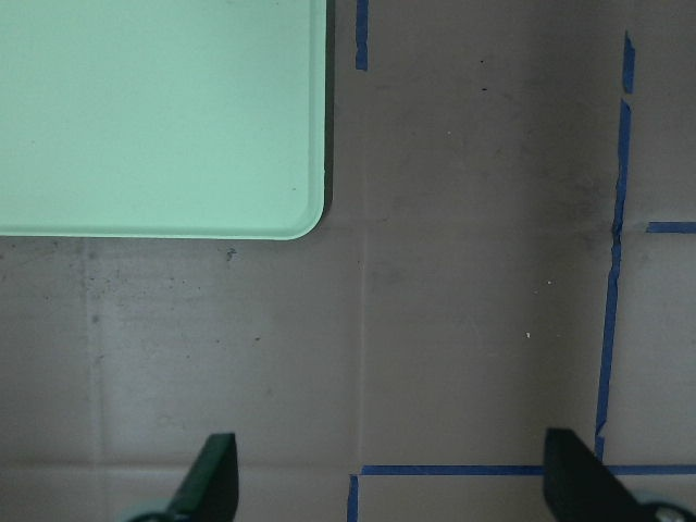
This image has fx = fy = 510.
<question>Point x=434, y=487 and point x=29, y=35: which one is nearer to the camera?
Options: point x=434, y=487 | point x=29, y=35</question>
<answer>point x=29, y=35</answer>
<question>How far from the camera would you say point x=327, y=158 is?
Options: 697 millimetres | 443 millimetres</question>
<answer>443 millimetres</answer>
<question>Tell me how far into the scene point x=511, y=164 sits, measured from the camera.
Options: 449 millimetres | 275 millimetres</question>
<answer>449 millimetres</answer>
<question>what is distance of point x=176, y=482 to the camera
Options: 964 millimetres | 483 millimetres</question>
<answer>483 millimetres</answer>
